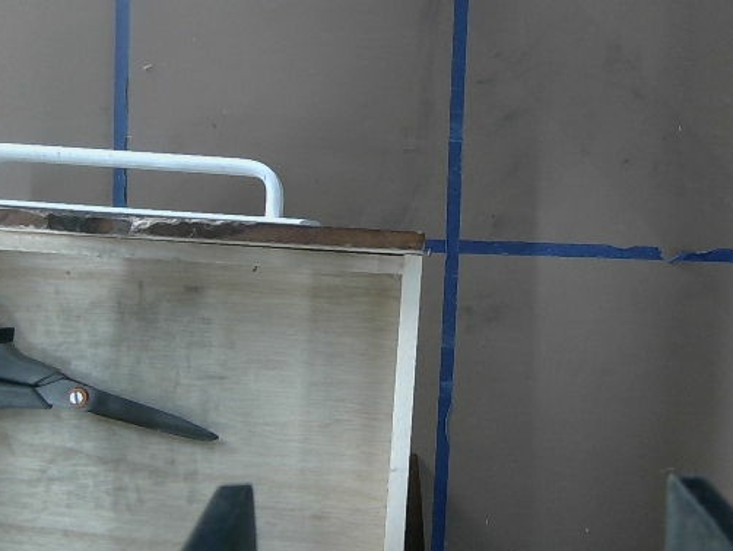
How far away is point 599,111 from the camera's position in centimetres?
47.2

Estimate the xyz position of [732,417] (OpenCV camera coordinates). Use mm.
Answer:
(271, 105, 492)

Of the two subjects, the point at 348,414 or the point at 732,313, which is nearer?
the point at 348,414

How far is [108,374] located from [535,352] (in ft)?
0.944

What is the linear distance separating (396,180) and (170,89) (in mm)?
175

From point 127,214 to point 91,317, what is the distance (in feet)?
0.286

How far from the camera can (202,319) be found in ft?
1.288

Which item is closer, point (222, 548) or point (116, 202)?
point (222, 548)

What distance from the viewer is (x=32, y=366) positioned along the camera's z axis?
15.29 inches

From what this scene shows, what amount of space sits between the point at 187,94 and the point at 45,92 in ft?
0.335

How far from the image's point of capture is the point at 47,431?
1.301 feet

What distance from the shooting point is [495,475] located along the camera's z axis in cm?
50.8

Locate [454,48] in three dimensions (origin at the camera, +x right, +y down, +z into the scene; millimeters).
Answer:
(63, -161, 474)

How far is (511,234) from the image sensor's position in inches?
19.15

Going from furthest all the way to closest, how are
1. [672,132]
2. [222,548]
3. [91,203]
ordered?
[91,203], [672,132], [222,548]

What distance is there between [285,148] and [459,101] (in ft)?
0.424

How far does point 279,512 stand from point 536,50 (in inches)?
13.68

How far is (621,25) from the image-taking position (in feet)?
1.524

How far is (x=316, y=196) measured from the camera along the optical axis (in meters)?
0.492

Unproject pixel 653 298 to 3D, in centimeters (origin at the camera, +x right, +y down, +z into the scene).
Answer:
(21.0, 1.7, 48.6)

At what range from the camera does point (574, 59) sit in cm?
46.9

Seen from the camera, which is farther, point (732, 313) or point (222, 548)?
point (732, 313)

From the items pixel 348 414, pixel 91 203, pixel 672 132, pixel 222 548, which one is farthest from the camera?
pixel 91 203
